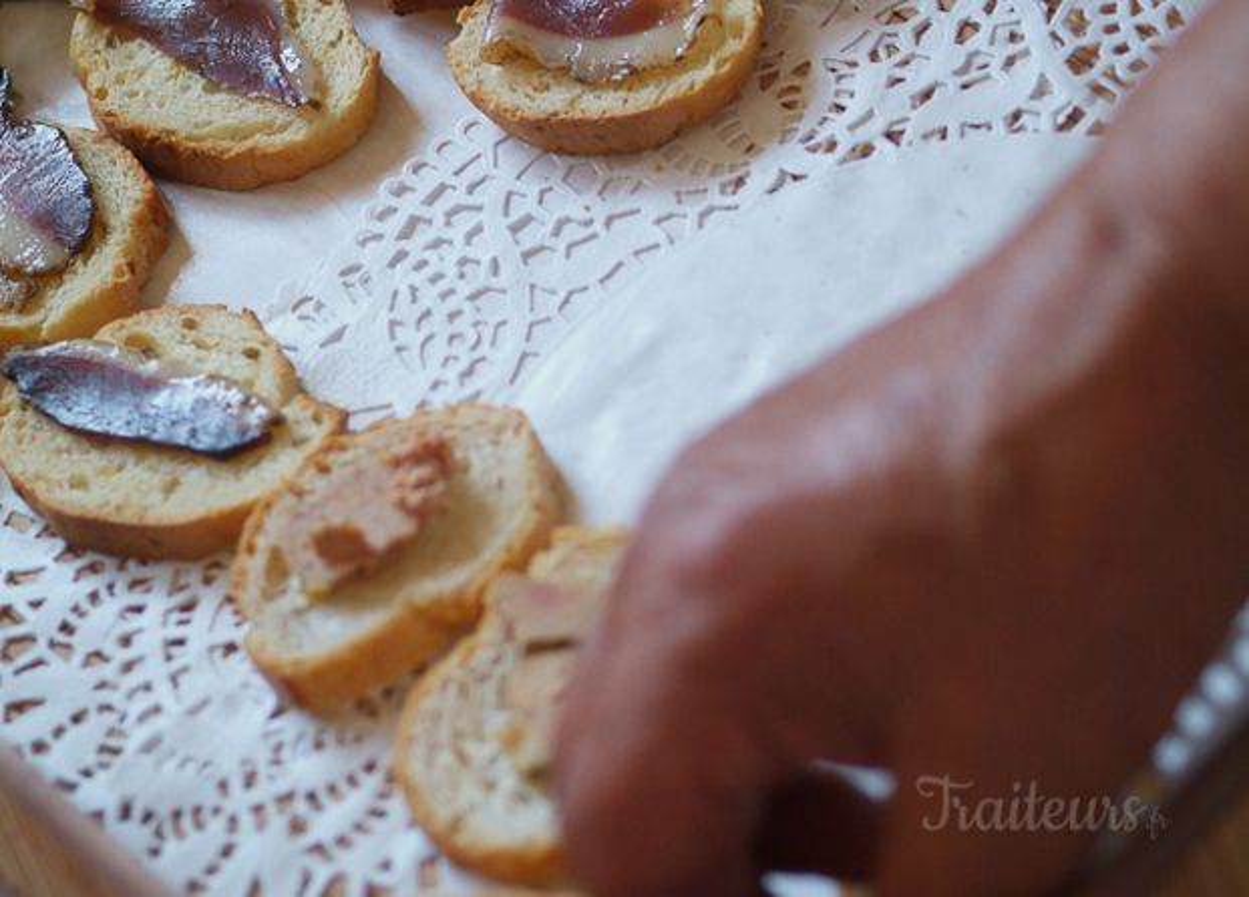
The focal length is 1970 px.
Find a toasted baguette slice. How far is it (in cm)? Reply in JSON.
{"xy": [471, 741], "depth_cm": 30.8}
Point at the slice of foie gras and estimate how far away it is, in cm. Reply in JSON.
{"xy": [540, 662], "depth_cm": 30.6}
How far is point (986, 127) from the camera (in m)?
0.370
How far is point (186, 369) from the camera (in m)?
0.369
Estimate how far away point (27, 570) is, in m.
0.357
